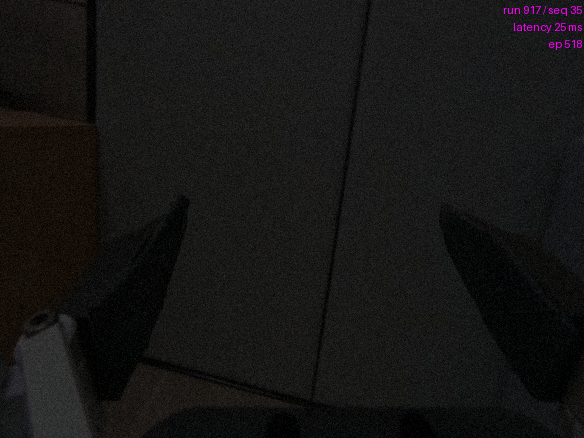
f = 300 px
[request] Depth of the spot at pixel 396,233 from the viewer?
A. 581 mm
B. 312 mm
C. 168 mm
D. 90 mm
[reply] A. 581 mm
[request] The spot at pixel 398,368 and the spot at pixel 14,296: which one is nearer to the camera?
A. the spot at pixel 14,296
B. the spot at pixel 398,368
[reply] A. the spot at pixel 14,296
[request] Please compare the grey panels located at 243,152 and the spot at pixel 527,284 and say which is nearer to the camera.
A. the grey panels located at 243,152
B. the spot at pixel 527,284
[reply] B. the spot at pixel 527,284
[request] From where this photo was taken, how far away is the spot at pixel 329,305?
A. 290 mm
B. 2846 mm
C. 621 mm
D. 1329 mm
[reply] C. 621 mm
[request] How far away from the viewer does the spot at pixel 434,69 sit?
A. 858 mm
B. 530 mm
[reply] B. 530 mm
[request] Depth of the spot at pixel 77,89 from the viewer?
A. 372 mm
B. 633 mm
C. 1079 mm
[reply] B. 633 mm
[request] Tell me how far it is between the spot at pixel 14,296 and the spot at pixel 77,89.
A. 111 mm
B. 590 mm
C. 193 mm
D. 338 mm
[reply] D. 338 mm
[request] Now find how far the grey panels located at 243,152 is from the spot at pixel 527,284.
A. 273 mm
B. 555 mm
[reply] B. 555 mm
